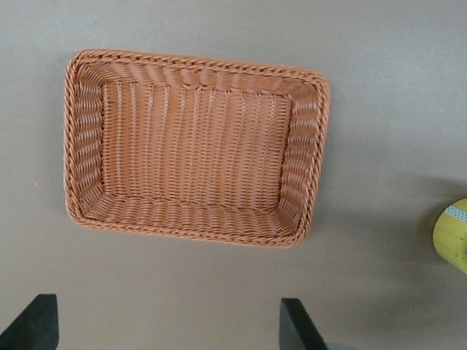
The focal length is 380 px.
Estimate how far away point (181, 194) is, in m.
0.585
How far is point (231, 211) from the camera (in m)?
0.577
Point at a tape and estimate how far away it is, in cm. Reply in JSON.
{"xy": [457, 224], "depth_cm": 53.6}
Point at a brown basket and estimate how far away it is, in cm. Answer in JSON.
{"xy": [193, 147], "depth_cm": 56.6}
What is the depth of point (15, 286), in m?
0.636
